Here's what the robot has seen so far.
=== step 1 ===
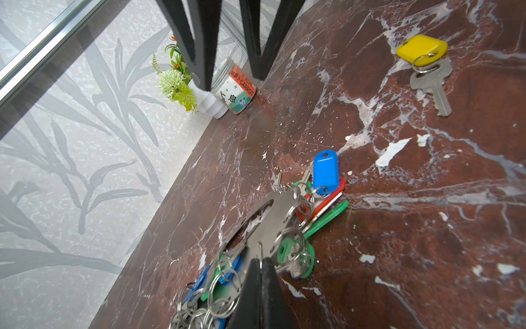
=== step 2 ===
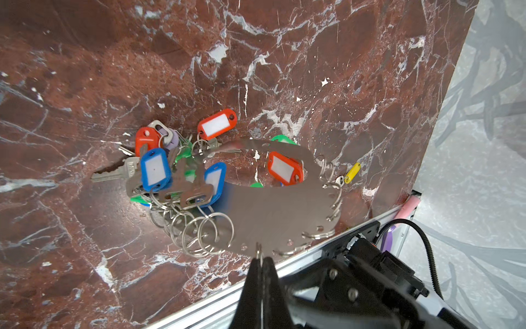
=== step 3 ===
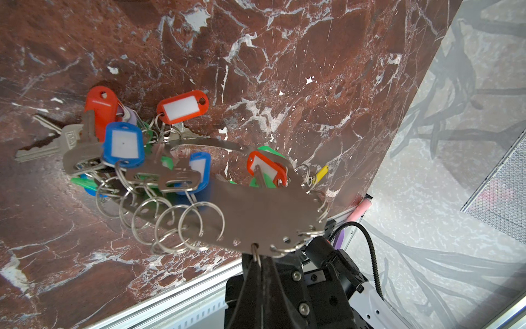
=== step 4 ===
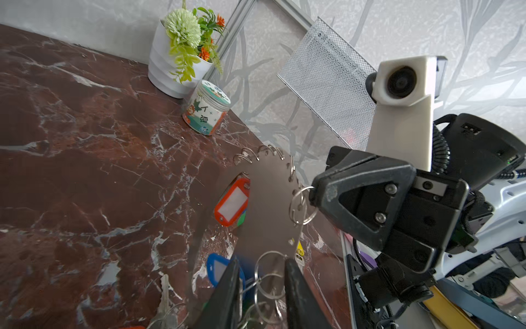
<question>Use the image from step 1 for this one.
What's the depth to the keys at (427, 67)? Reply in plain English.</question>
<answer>Looks like 151 millimeters.</answer>
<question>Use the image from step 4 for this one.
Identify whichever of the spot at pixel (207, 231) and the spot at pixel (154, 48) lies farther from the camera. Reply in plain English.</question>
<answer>That would be the spot at pixel (154, 48).</answer>
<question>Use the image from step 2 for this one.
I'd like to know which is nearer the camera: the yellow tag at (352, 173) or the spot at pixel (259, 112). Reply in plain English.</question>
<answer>The spot at pixel (259, 112) is closer.</answer>
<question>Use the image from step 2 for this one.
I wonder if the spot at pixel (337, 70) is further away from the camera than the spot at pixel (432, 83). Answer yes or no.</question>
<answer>No</answer>
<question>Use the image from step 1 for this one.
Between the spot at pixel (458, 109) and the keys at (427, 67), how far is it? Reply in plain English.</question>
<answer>Best guess: 49 millimeters.</answer>
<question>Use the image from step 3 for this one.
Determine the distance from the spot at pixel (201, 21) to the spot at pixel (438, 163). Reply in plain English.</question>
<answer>Straight line: 655 millimeters.</answer>
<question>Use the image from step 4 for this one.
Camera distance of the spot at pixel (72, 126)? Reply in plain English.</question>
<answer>235 millimeters, roughly.</answer>
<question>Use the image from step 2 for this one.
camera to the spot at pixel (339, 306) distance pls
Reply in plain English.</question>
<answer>Depth: 118 millimeters.</answer>
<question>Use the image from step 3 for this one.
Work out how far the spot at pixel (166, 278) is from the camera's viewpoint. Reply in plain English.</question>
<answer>That's 273 millimeters.</answer>
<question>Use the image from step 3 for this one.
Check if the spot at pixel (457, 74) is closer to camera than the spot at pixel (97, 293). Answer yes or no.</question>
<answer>No</answer>
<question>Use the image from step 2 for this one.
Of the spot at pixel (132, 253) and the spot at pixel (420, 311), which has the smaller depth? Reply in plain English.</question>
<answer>The spot at pixel (420, 311).</answer>
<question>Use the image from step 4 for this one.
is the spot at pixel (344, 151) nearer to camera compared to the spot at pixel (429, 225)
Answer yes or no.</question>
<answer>No</answer>
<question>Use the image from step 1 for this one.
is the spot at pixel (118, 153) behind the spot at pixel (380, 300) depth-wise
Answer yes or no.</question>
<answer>Yes</answer>
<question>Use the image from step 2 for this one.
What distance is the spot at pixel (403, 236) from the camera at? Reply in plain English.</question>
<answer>Somewhere near 631 millimeters.</answer>
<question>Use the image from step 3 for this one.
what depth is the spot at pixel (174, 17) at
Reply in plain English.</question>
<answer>The depth is 149 millimeters.</answer>
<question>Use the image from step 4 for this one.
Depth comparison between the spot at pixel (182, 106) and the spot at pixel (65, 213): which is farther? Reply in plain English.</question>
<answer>The spot at pixel (182, 106) is the more distant one.</answer>
